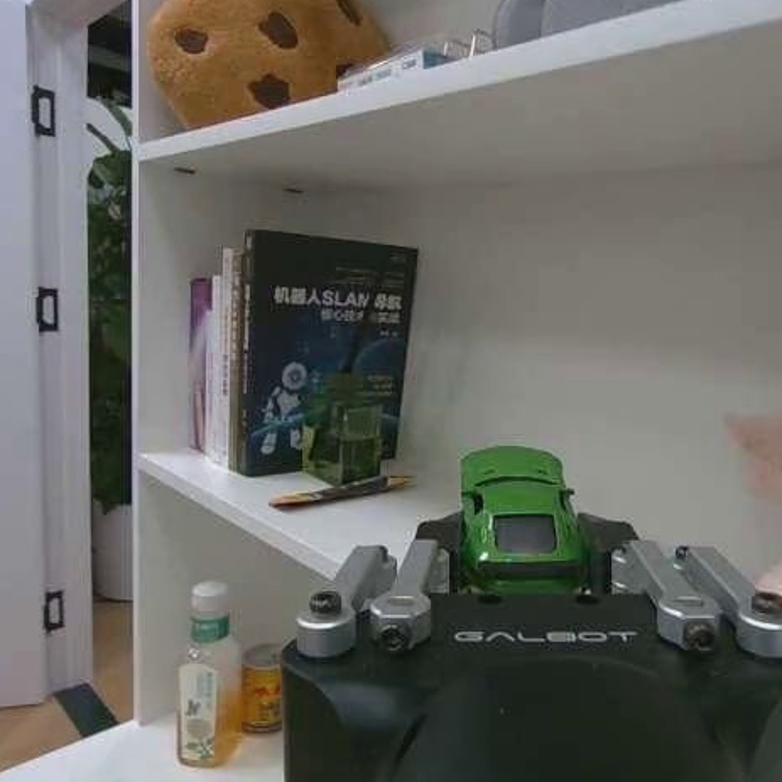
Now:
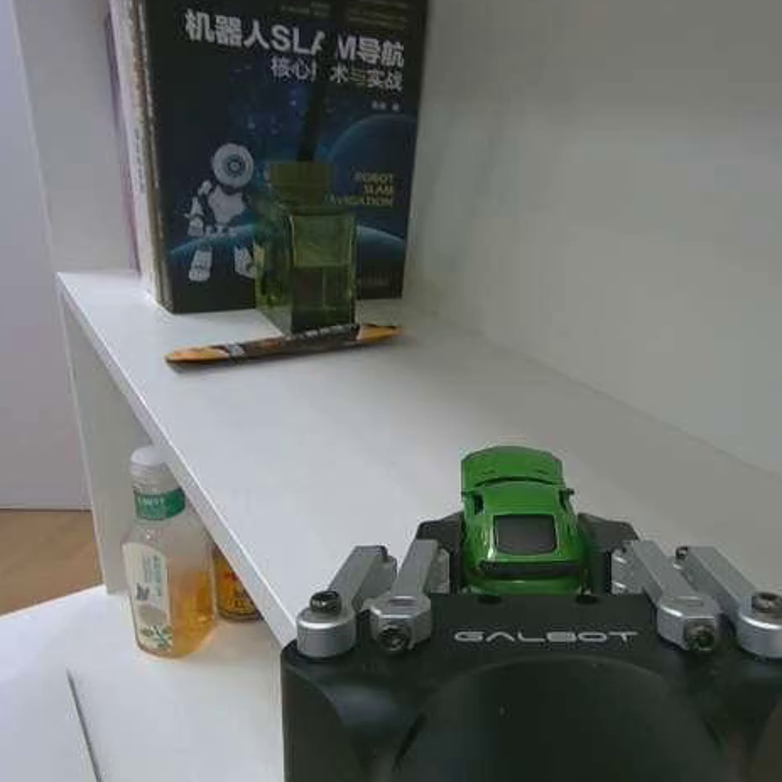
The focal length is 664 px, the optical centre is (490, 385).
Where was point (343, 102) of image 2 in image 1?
[362, 333]
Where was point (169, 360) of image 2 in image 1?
[273, 504]
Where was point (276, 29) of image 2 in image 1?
[325, 293]
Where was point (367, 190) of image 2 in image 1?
[375, 386]
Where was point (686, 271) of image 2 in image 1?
[591, 429]
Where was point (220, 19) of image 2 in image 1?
[294, 290]
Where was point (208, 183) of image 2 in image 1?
[278, 388]
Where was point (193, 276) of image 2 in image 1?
[264, 450]
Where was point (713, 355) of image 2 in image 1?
[612, 475]
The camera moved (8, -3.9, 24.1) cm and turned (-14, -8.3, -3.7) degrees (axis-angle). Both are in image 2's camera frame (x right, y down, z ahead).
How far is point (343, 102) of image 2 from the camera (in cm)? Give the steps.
Same point in image 1: (362, 333)
Lens distortion: small
Without the rotation = (362, 333) rotated by (14, 8.3, 3.7) degrees = (465, 160)
Parallax in x = 465 − 343 = 122 px
Pixels from centre = 465 − 490 = -25 px
Depth = (focal length × move right − pixels from centre × move ahead) / parallax = (664 × 8 − (-25) × 24.1) / 122 = (5312 − (-602.5)) / 122 = 5914.5 / 122 = 48.5 cm
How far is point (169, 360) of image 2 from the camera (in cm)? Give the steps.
Same point in image 1: (273, 504)
Lens distortion: small
Without the rotation = (273, 504) rotated by (14, 8.3, 3.7) degrees = (376, 328)
Parallax in x = 376 − 169 = 207 px
Pixels from centre = 376 − 490 = -114 px
Depth = (focal length × move right − pixels from centre × move ahead) / parallax = (664 × 8 − (-114) × 24.1) / 207 = (5312 − (-2747.4)) / 207 = 8059.4 / 207 = 38.9 cm
